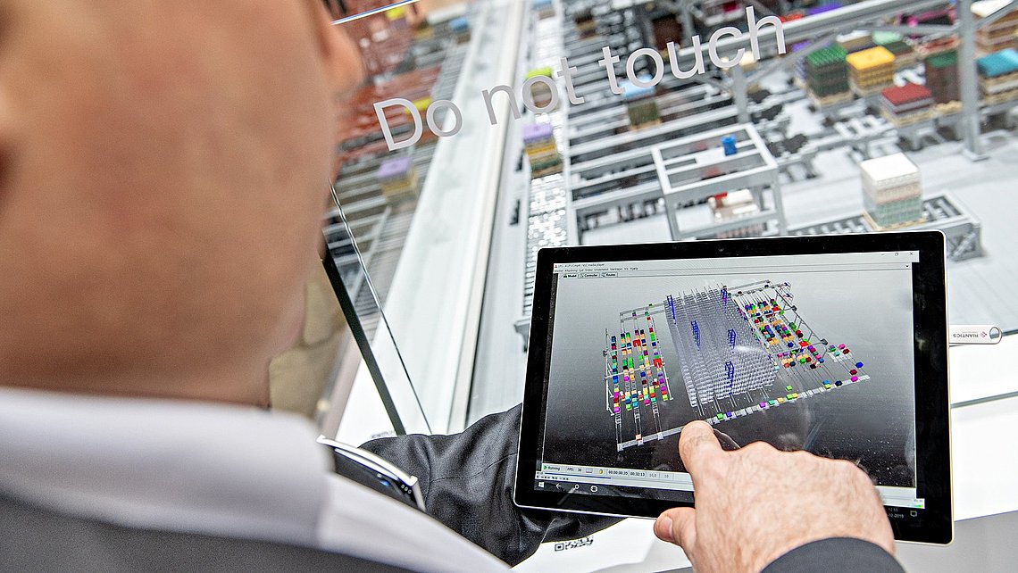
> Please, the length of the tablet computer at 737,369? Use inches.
My estimate is 11.3 inches.
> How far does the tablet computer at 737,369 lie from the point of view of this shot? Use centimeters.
75.5 centimeters from the camera.
